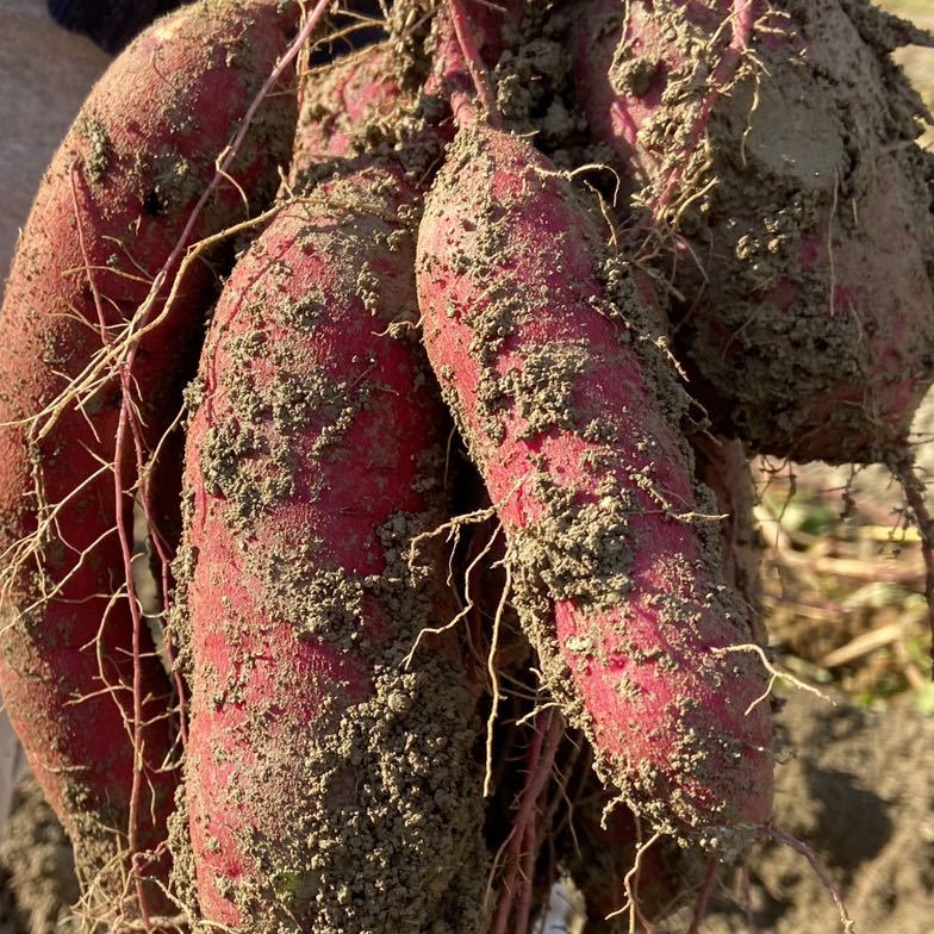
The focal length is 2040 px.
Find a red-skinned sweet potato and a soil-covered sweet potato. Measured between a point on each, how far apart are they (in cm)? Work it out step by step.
Red-skinned sweet potato: at (74, 437), depth: about 43.4 cm
Soil-covered sweet potato: at (324, 631), depth: about 39.3 cm
Offset in the image plane: about 6.6 cm
Depth offset = 43.4 - 39.3 = 4.1 cm
Straight-line distance = sqrt(offset in the image plane^2 + depth offset^2) = sqrt(6.6^2 + 4.1^2) = 7.8 cm
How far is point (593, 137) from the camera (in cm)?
42.0
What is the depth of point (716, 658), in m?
0.37
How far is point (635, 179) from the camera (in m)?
0.41
